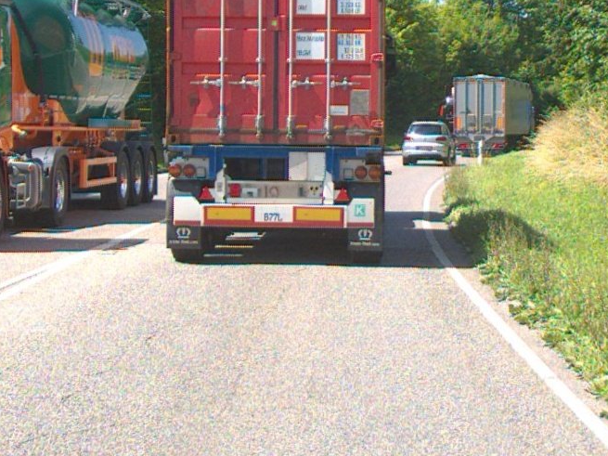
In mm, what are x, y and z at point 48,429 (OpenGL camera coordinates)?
(-1279, -960, -7588)

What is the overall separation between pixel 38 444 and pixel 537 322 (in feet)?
17.7

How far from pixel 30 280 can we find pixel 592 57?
2357cm

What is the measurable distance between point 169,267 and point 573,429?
8.73 m

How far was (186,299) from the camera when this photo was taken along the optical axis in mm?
13103

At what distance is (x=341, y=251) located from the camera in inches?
712

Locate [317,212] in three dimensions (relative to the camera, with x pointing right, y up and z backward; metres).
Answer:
(0.14, 0.16, -15.89)

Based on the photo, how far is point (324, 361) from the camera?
9.59 metres

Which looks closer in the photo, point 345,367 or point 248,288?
point 345,367

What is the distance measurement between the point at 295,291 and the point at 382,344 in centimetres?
325

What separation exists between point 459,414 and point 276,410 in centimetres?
96

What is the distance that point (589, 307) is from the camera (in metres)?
10.7

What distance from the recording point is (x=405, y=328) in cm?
1126

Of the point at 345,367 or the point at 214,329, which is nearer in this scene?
the point at 345,367

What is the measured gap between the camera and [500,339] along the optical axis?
421 inches

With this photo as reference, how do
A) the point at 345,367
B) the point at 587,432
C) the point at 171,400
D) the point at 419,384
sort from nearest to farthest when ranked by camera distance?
the point at 587,432 → the point at 171,400 → the point at 419,384 → the point at 345,367

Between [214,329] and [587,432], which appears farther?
[214,329]

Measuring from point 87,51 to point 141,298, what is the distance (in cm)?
1179

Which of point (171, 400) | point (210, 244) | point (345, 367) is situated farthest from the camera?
point (210, 244)

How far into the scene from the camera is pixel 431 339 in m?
10.8

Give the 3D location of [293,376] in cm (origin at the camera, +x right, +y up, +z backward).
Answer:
(-6, -85, -908)

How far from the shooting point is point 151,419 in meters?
7.77

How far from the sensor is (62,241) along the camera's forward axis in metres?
19.2
